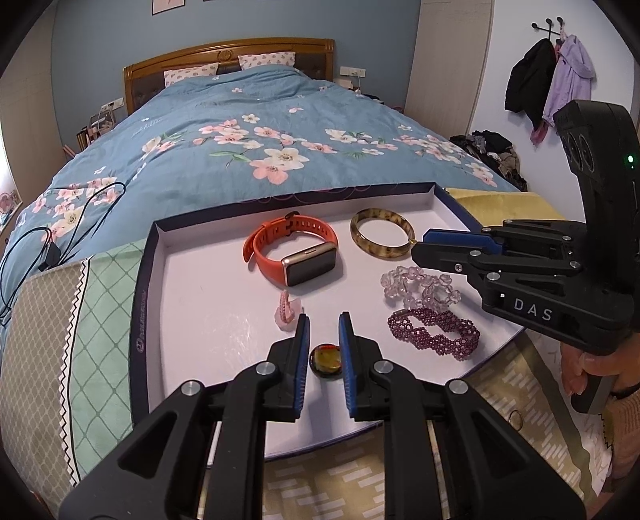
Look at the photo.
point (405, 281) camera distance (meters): 0.185
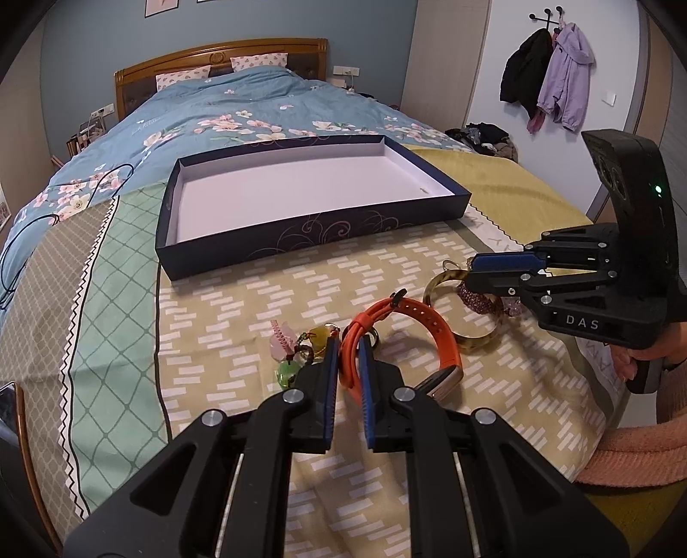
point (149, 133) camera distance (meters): 0.626
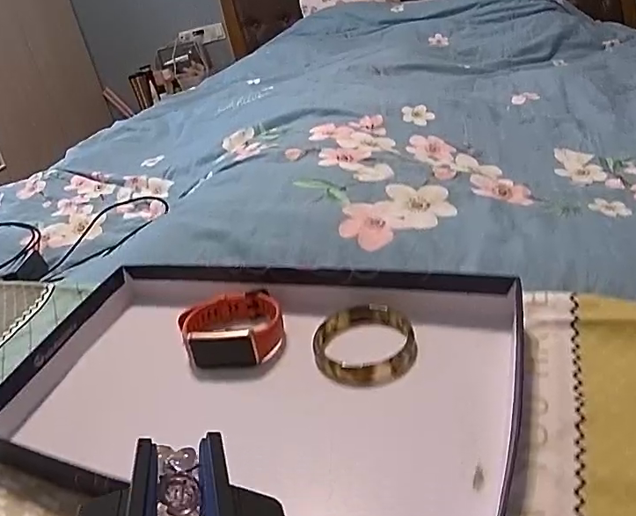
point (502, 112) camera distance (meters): 0.978
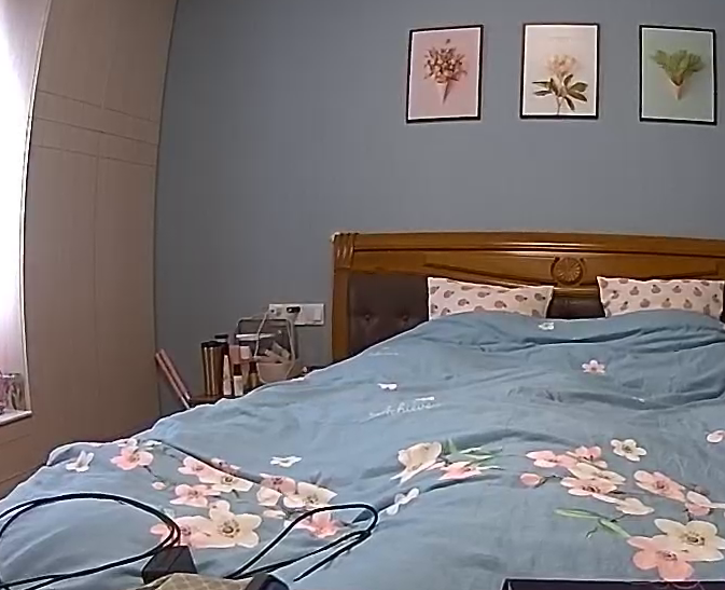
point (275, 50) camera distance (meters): 2.804
